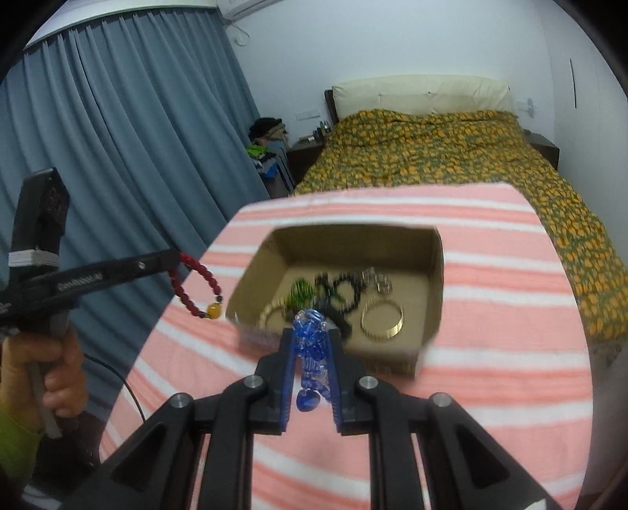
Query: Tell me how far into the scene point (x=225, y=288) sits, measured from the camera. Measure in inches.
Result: 20.2
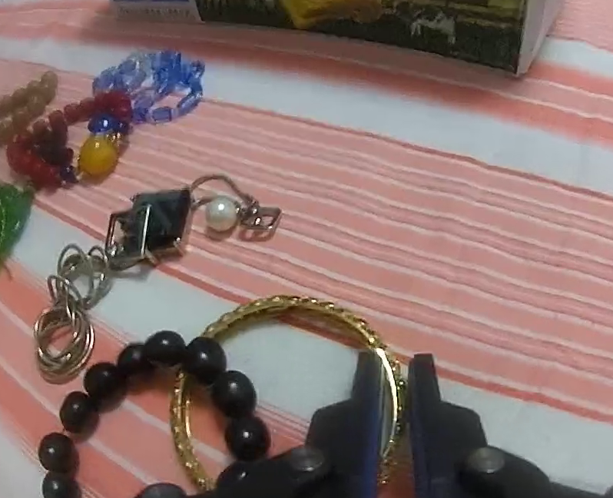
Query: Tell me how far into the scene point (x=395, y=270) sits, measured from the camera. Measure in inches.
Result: 5.7
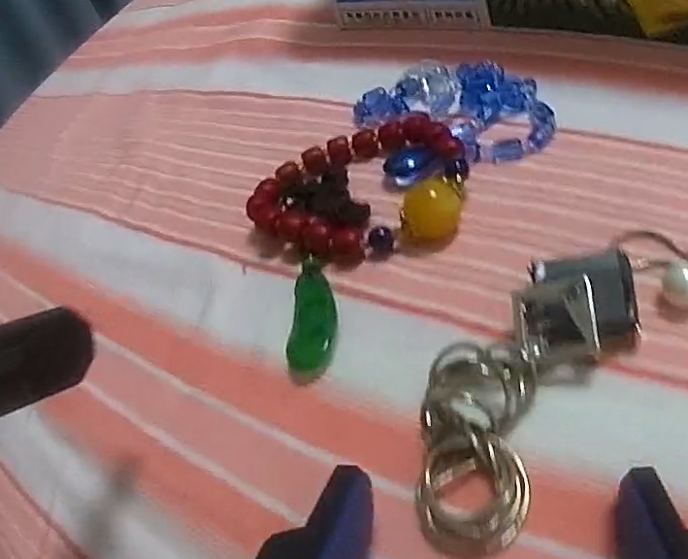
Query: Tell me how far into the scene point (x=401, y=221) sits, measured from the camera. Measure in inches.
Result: 6.8
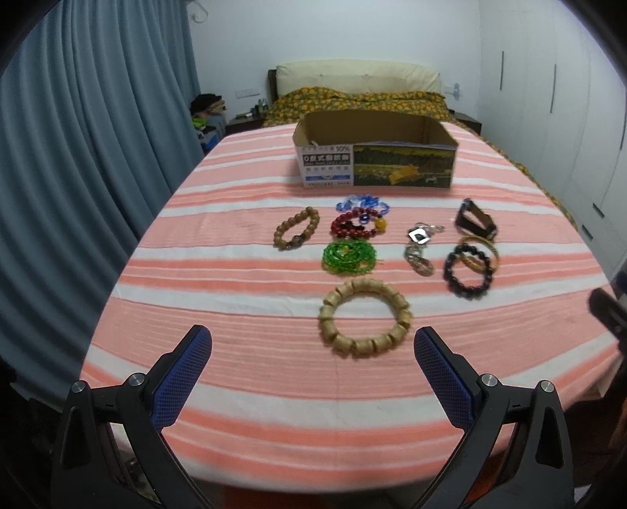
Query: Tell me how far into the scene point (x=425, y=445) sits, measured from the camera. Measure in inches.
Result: 5.4
